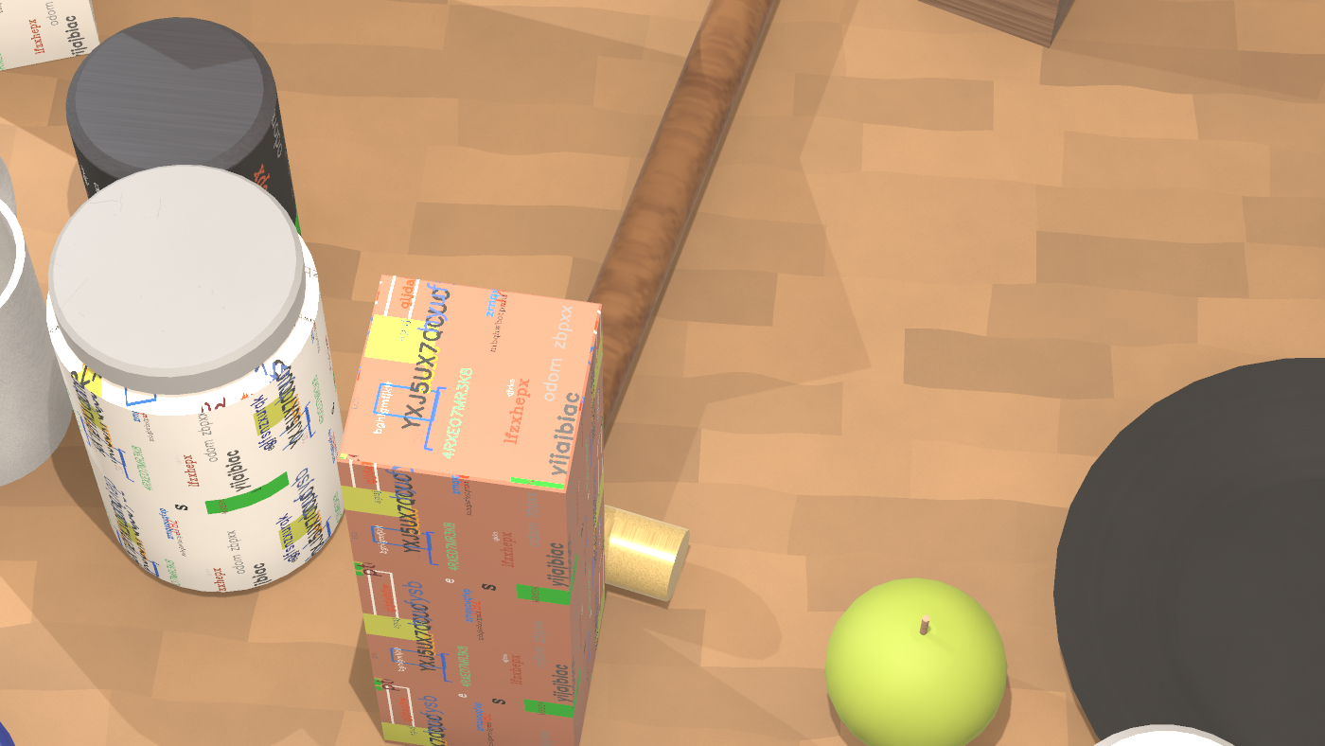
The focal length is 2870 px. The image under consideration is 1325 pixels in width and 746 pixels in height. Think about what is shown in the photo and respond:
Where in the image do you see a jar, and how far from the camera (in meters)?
(200,375), 0.908 meters

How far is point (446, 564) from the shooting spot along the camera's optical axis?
0.88 m

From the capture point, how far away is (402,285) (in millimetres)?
862

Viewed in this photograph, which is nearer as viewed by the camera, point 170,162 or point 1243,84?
point 170,162

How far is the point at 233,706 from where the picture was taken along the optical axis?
3.313 ft

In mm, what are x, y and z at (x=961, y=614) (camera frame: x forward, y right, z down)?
(971, 101, 82)

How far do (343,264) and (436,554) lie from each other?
25.9 centimetres

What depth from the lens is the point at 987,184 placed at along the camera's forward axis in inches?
44.47

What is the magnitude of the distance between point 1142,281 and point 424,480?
0.38 metres

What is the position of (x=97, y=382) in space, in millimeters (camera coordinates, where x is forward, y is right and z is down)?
(922, -182, 3)

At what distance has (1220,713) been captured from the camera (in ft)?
3.31

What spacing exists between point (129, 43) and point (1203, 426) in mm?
415

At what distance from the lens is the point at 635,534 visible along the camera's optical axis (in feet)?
3.34

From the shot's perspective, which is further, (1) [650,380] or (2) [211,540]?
(1) [650,380]

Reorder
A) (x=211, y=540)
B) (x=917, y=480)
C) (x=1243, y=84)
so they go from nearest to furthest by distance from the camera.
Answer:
1. (x=211, y=540)
2. (x=917, y=480)
3. (x=1243, y=84)

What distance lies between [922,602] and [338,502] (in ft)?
0.71

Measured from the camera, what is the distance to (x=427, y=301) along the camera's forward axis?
0.86 m

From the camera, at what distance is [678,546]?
101.5 centimetres
